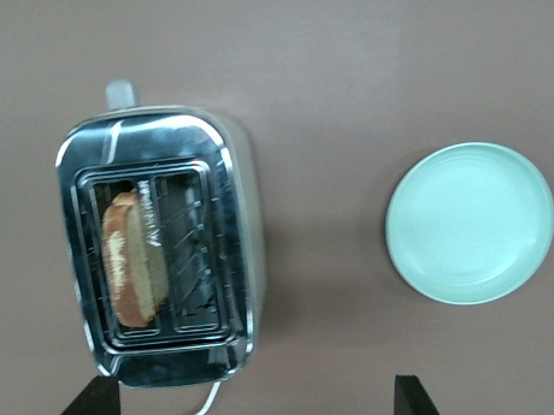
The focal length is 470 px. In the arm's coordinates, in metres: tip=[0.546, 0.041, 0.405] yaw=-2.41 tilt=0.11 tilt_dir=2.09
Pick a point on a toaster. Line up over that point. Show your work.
Toaster: pixel (183, 156)
Where the gripper would land: (287, 193)
Error right in the picture: about -0.080 m
Error up in the picture: about 0.062 m
Picture right, in the arm's axes = (cos(yaw), sin(yaw)) = (cos(-2.41), sin(-2.41)) = (-0.744, -0.668)
Picture up, in the arm's axes = (-sin(yaw), cos(yaw)) = (0.668, -0.744)
Move = error right * picture right + error up * picture up = -0.080 * (-0.744, -0.668) + 0.062 * (0.668, -0.744) = (0.101, 0.007) m
Goal = tip + move = (0.546, 0.041) + (0.101, 0.007) = (0.647, 0.048) m
Distance to move = sqrt(0.101^2 + 0.007^2) = 0.101 m
Already lined up (within 0.02 m)? 0.101 >= 0.02, so no
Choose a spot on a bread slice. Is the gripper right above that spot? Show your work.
Bread slice: pixel (137, 291)
Where the gripper would land: (287, 193)
Error right in the picture: about -0.113 m
Error up in the picture: about -0.039 m
Picture right, in the arm's axes = (cos(yaw), sin(yaw)) = (cos(-2.41), sin(-2.41)) = (-0.744, -0.668)
Picture up, in the arm's axes = (-sin(yaw), cos(yaw)) = (0.668, -0.744)
Move = error right * picture right + error up * picture up = -0.113 * (-0.744, -0.668) + (-0.039) * (0.668, -0.744) = (0.058, 0.105) m
Goal = tip + move = (0.546, 0.041) + (0.058, 0.105) = (0.604, 0.146) m
Distance to move = sqrt(0.058^2 + 0.105^2) = 0.120 m
Lined up (within 0.02 m)? 0.120 >= 0.02, so no
